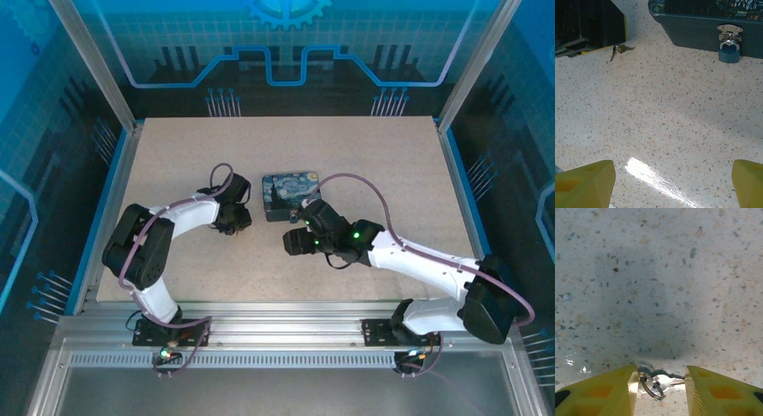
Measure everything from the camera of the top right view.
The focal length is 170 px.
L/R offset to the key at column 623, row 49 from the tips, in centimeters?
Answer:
7.7 cm to the left or so.
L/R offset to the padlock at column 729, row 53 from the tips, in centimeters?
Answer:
6.4 cm to the right or so.
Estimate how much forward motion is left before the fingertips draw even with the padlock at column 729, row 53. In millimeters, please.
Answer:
Roughly 128 mm ahead of the tips.
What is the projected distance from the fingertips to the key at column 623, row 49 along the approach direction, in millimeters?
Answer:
About 212 mm along the axis.
